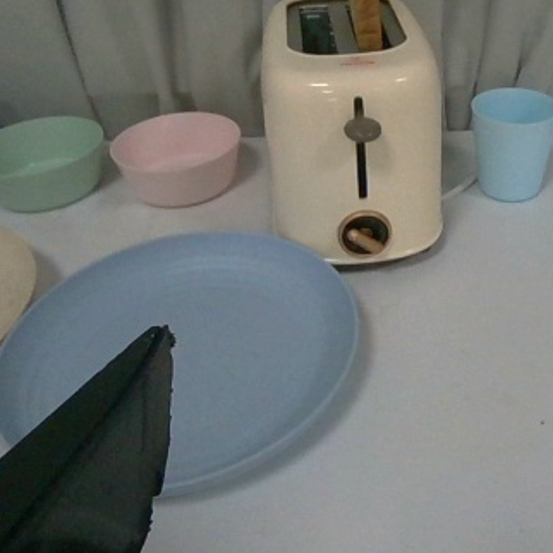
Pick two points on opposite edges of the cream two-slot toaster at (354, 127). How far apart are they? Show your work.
Physical size ≈ 12.6 cm
Edges: (265, 129), (441, 127)
Size in pixels = √((441 - 265)² + (129 - 127)²) = 176 px
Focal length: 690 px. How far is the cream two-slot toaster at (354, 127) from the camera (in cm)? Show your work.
Depth = focal length · physical size / size in pixels = 690 · 12.6 / 176 = 49.4 cm
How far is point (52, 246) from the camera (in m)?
0.570
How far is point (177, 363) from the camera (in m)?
0.446
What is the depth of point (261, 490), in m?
0.369
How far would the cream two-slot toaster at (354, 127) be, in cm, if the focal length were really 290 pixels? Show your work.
Depth = focal length · physical size / size in pixels = 290 · 12.6 / 176 = 20.8 cm
